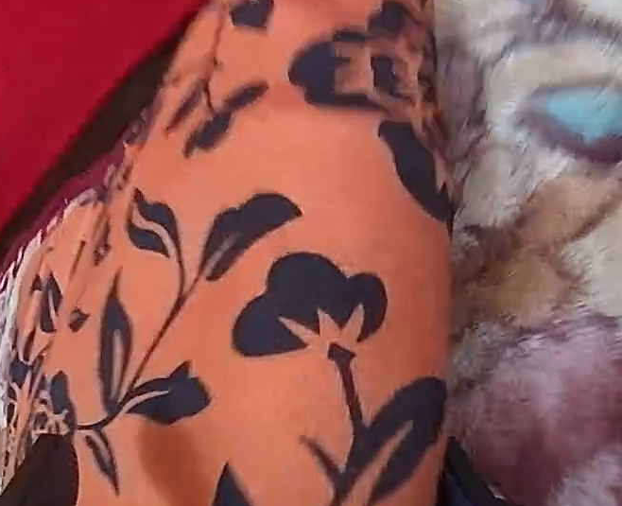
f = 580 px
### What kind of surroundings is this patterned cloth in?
It is next to a soft, fuzzy, multicoloured surface that looks like a plush blanket.

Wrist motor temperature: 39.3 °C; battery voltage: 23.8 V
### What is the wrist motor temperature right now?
39.3 °C

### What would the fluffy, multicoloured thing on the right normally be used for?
It looks like a plush blanket or throw, which is normally used for keeping warm and comfortable.

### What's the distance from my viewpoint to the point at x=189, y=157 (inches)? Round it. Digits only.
6

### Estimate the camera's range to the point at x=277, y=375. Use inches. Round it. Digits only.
4

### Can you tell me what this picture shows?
It shows a close-up of orange fabric with a dark floral print, with a plain red area at the upper left and a fuzzy, multicoloured material on the right.

